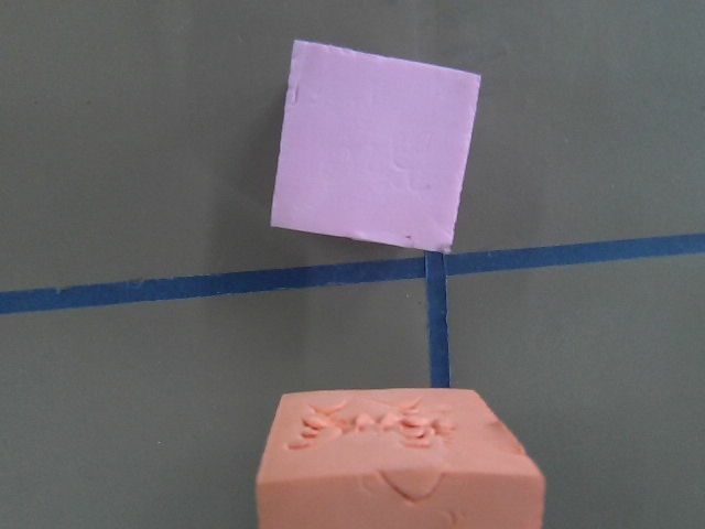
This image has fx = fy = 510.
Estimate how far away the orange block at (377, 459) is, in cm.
12.0
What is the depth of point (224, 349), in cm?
24.0
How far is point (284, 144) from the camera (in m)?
0.174
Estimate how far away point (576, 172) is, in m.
0.245
